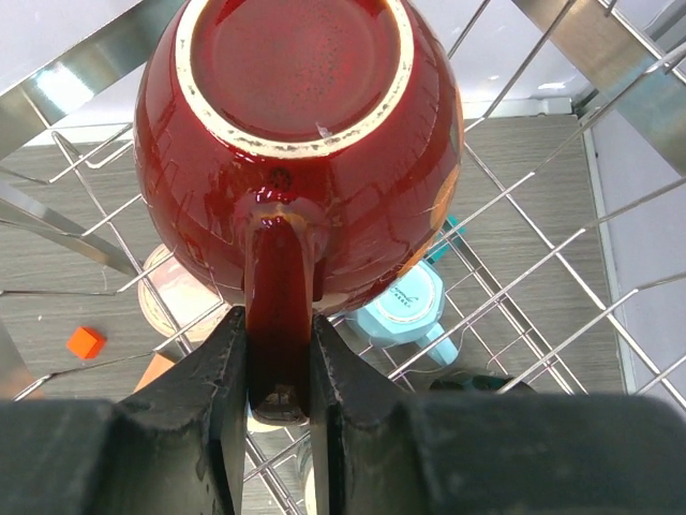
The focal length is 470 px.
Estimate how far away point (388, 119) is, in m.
0.115
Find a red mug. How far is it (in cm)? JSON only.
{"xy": [301, 131], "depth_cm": 10.9}
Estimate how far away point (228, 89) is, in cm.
10.8
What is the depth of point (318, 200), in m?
0.115
